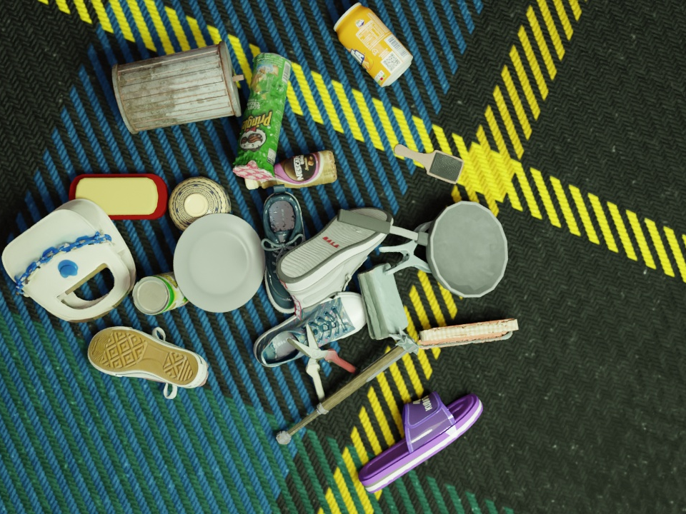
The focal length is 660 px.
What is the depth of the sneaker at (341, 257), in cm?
118.3
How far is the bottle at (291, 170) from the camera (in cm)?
120.2
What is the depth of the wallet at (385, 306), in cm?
119.9
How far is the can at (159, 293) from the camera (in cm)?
115.5
